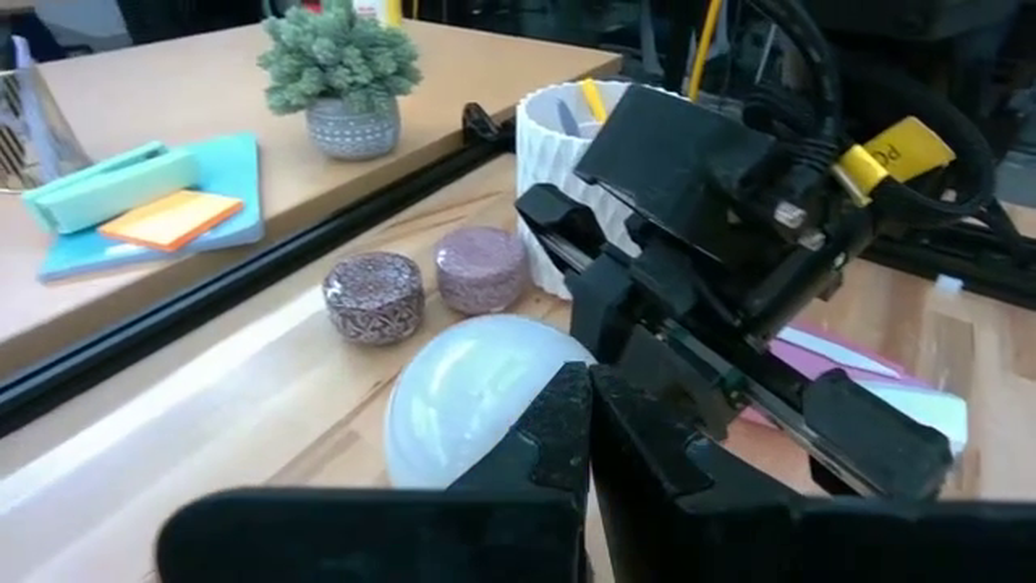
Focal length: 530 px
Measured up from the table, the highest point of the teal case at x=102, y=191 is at 4.3 cm.
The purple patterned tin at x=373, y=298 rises 3.9 cm from the table.
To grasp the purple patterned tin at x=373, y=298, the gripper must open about 5.8 cm.
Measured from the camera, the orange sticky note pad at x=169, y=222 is 42.1 cm away.
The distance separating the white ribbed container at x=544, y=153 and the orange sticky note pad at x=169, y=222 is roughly 31.9 cm.
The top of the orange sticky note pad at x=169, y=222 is 2.0 cm above the table.
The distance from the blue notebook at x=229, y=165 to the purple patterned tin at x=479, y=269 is 33.2 cm.
